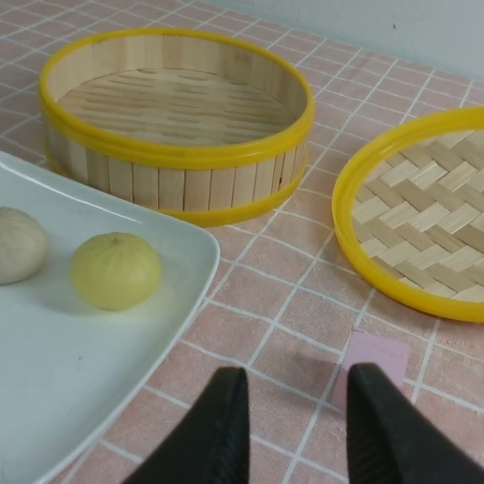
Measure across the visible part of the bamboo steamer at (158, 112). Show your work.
Physical span ≈ 22.4 cm
Endpoints: (41, 73), (306, 161)
Span in pixels = √((306 - 41)² + (161 - 73)²) = 279 px
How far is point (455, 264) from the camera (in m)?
0.446
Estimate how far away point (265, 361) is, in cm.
37.4
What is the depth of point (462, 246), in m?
0.460
